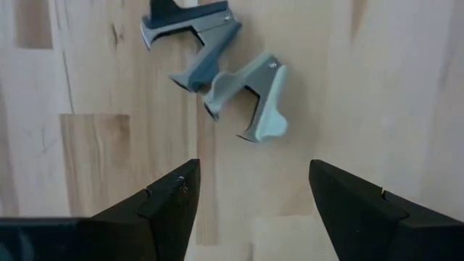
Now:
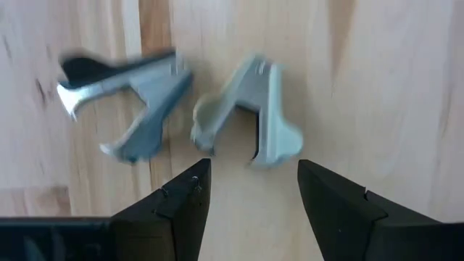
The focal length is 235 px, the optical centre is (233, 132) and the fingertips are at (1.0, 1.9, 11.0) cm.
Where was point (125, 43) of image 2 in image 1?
out of view
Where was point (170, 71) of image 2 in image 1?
[224, 21]
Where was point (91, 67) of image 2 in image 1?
[170, 6]
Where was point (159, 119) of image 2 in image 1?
[214, 58]
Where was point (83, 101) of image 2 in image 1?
[159, 34]
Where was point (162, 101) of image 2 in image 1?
[215, 44]
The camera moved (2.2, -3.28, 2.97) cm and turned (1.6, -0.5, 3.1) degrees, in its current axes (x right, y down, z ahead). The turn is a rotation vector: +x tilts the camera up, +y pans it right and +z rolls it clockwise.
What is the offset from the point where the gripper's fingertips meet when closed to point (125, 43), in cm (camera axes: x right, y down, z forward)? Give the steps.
Same point in image 1: out of view, so can't triangulate
Depth ≈ 12.0 cm
Right of the camera = (x - centre x) × depth / focal length = (125 - 233) × 12.0 / 235 = -5.5 cm
Down from the camera = (y - centre y) × depth / focal length = (43 - 132) × 12.0 / 235 = -4.5 cm
Offset = (right, down, depth) - fingertips = (-5.5, -4.5, 12.0) - (1.0, 1.9, 11.0) = (-6.5, -6.4, 1.0) cm
Would the fingertips close on that exact spot? no
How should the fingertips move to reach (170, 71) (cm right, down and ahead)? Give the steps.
Same point in image 1: (224, 21)
Lens distortion: small
Without the rotation = (224, 21) rotated by (-1.6, 0.5, -3.1) degrees = (220, 30)
Disparity in x = 220 - 170 = 50 px
Pixels from centre = 220 - 233 = -13 px
Depth = (focal length × move right - pixels from centre × move ahead) / disparity = (235 × 2.2 - (-13) × 2.97) / 50 = (517 - (-38.61)) / 50 = 555.61 / 50 = 11.1 cm
Right of the camera = (x - centre x) × depth / focal length = (170 - 233) × 11.1 / 235 = -3.0 cm
Down from the camera = (y - centre y) × depth / focal length = (71 - 132) × 11.1 / 235 = -2.9 cm
Offset = (right, down, depth) - fingertips = (-3.0, -2.9, 11.1) - (1.0, 1.9, 11.0) = (-4.0, -4.8, 0.1) cm
Would the fingertips close on that exact spot? no
